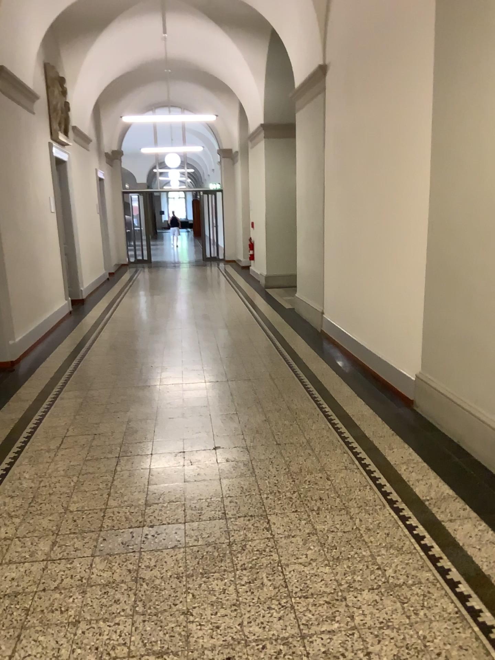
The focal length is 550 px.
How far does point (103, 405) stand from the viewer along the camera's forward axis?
4293 mm

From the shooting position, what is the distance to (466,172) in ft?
10.6

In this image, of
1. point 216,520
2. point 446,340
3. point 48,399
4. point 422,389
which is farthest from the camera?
point 48,399

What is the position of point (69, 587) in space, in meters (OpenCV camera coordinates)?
(-0.72, 1.05, 2.21)

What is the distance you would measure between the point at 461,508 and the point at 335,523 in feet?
2.15

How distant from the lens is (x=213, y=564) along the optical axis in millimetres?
2332

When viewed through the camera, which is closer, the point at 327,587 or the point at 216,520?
the point at 327,587

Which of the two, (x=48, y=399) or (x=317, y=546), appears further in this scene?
(x=48, y=399)

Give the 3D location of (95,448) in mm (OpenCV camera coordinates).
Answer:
(-979, 770, 3496)

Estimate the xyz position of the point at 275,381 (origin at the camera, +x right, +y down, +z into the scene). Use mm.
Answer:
(240, 469, 4797)

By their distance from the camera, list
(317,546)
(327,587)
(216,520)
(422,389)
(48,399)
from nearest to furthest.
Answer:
(327,587), (317,546), (216,520), (422,389), (48,399)

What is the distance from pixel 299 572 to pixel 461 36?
304 centimetres

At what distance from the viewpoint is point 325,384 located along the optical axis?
15.5 ft

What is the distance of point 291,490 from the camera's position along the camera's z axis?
2932 millimetres

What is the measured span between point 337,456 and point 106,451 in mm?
1449

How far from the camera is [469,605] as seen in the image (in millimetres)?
2045

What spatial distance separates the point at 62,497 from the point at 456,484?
83.1 inches

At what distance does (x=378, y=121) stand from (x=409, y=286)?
148 centimetres

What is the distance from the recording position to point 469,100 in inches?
123

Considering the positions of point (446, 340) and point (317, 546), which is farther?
point (446, 340)

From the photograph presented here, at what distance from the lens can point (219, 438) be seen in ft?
11.9

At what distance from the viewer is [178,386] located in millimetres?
4699

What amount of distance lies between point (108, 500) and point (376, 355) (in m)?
2.84
